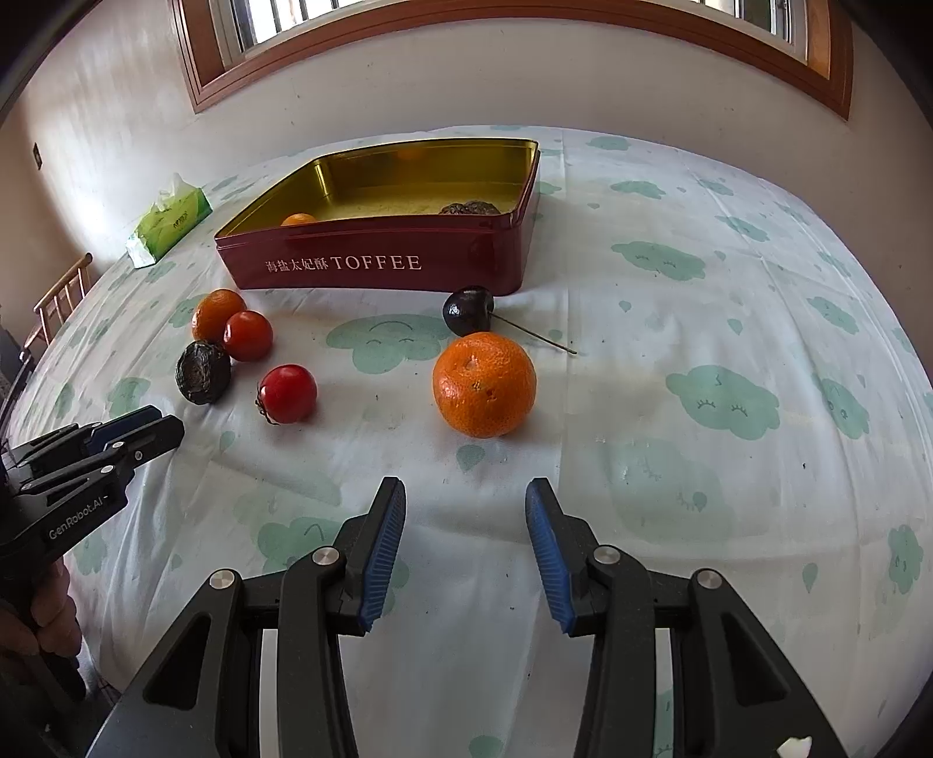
A grasp on the mandarin located at (x=484, y=380) requires a jaw opening of about 3.9 cm.
The depth of the dark wrinkled fruit located at (x=202, y=372) is 16.4 cm.
The vector from the green tissue pack located at (x=182, y=206) to the mandarin located at (x=484, y=380) has a length of 56.9 cm.
From where the picture was taken, the green tissue pack located at (x=182, y=206) is about 36.1 cm away.
